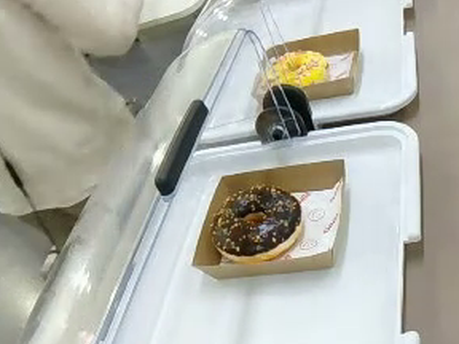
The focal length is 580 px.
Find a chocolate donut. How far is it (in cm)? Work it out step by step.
Pixel: (255, 225)
Edges: (212, 223), (302, 223)
Apparent span = 302 - 212 = 90 px
Real span ~ 9.1 cm
Depth = focal length * real span / apparent span = 580 * 9.1 / 90 = 58.6 cm
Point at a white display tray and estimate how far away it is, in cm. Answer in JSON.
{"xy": [368, 0], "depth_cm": 91.3}
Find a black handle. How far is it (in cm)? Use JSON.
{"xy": [188, 129], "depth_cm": 40.0}
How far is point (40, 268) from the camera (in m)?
2.07
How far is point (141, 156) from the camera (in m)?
0.42
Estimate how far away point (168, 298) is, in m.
0.56
